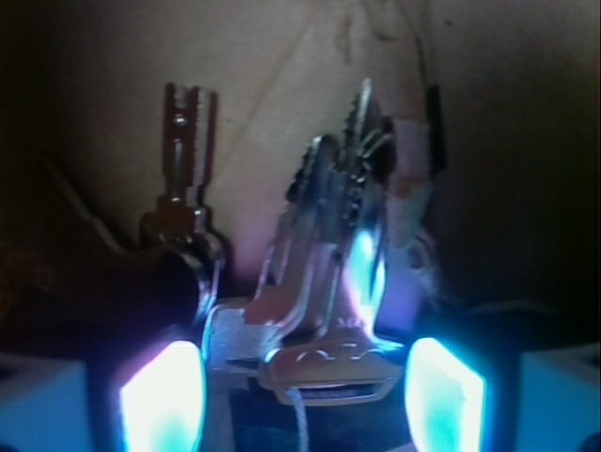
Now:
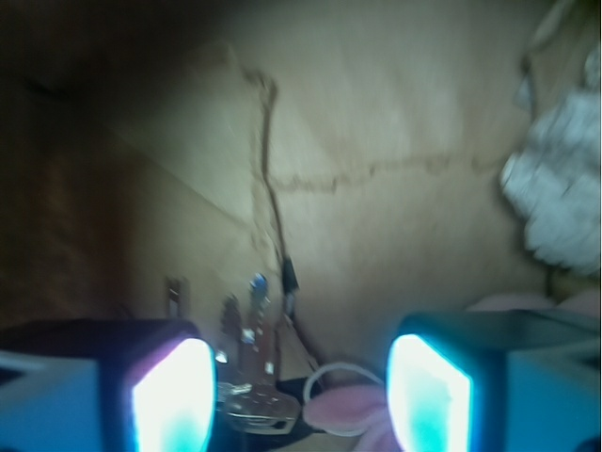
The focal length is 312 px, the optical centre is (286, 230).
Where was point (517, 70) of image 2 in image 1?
out of view
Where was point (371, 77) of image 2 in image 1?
out of view
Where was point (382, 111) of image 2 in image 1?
out of view
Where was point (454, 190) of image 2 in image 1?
out of view
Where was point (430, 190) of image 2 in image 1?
out of view
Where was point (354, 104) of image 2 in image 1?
out of view
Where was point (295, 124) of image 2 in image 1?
out of view
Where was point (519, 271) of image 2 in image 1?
out of view
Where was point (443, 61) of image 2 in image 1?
out of view
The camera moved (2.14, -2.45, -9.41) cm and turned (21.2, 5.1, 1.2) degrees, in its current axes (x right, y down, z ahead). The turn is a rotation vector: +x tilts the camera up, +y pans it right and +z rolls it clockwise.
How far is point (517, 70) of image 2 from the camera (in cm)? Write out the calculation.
Match in image 1: out of view, so can't triangulate
Depth ≈ 11.0 cm
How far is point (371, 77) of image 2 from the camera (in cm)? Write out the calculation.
Match in image 1: out of view, so can't triangulate
Depth ≈ 12.2 cm
